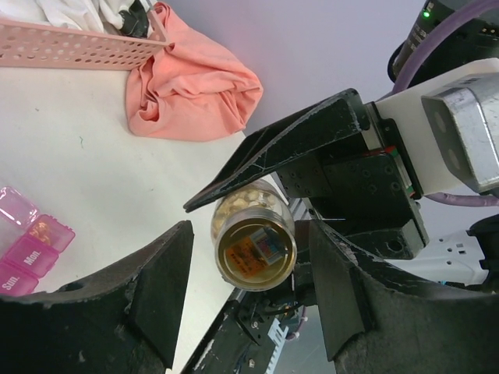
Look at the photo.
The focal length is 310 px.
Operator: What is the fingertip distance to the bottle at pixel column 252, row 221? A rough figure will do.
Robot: 6 millimetres
